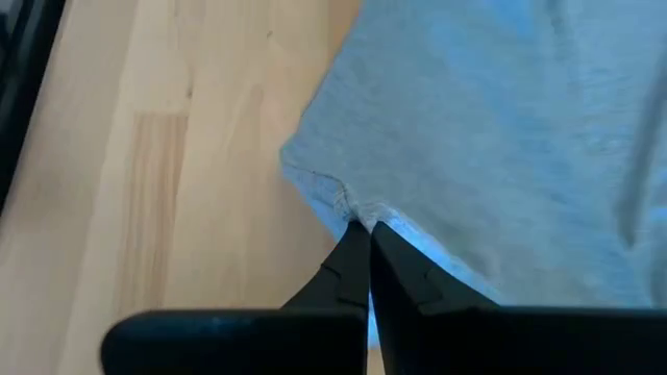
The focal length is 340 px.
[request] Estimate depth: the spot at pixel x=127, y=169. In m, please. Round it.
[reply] 0.21 m
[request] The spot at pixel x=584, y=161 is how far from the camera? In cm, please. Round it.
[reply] 24 cm
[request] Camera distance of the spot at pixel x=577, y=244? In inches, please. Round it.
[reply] 9 in
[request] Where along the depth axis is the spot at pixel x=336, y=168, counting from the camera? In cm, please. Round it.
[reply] 23 cm
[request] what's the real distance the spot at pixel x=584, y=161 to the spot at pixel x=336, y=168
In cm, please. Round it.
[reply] 18 cm
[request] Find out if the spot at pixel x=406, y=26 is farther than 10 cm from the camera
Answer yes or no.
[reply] yes
